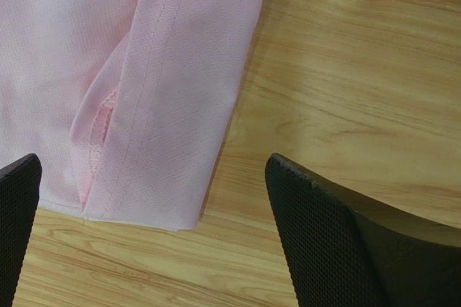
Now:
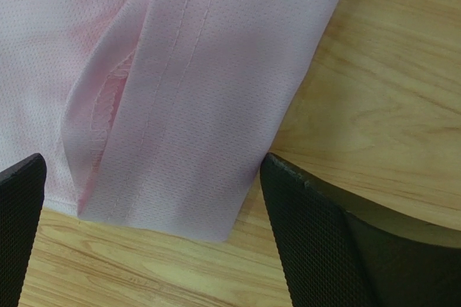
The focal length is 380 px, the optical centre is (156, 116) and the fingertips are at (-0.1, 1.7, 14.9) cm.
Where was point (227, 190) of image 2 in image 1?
[191, 188]
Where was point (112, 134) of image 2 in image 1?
[104, 148]
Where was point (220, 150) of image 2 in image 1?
[183, 156]
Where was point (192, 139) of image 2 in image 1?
[162, 149]
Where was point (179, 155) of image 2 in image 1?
[152, 160]
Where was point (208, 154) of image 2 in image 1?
[175, 160]
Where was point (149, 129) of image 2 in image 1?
[130, 142]
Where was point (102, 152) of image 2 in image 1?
[97, 161]
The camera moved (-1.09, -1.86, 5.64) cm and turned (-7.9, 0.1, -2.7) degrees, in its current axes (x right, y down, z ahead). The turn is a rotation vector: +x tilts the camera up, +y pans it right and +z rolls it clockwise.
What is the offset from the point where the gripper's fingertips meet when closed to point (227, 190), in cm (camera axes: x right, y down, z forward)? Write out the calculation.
Match in image 1: (191, 188)
Lens distortion: small
Without the rotation = (191, 188) rotated by (7.9, -0.1, 2.7) degrees = (188, 136)
Shift in y = 136 − 190 = -54 px
Pixels from centre = 136 − 116 = 20 px
Depth = (focal length × move down − pixels from centre × move ahead) / shift = (380 × (-1.86) − 20 × 5.64) / (-54) = (-706.8 − 112.8) / (-54) = -819.6 / (-54) = 15.2 cm
Right of the camera = (x − centre x) × depth / focal length = (227 − 156) × 15.2 / 380 = 2.8 cm
Down from the camera = (y − centre y) × depth / focal length = (190 − 116) × 15.2 / 380 = 3.0 cm
Offset = (right, down, depth) − fingertips = (2.8, 3.0, 15.2) − (-0.1, 1.7, 14.9) = (2.9, 1.3, 0.3) cm
Between the fingers? maybe
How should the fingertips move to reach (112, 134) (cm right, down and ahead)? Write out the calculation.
Match in image 1: (104, 148)
Lens distortion: small
Without the rotation = (104, 148) rotated by (7.9, -0.1, 2.7) degrees = (103, 93)
Shift in y = 93 − 134 = -41 px
Pixels from centre = 93 − 116 = -23 px
Depth = (focal length × move down − pixels from centre × move ahead) / shift = (380 × (-1.86) − (-23) × 5.64) / (-41) = (-706.8 − (-129.72)) / (-41) = -577.08 / (-41) = 14.1 cm
Right of the camera = (x − centre x) × depth / focal length = (112 − 156) × 14.1 / 380 = -1.6 cm
Down from the camera = (y − centre y) × depth / focal length = (134 − 116) × 14.1 / 380 = 0.7 cm
Offset = (right, down, depth) − fingertips = (-1.6, 0.7, 14.1) − (-0.1, 1.7, 14.9) = (-1.5, -1.0, -0.8) cm
Between the fingers? maybe
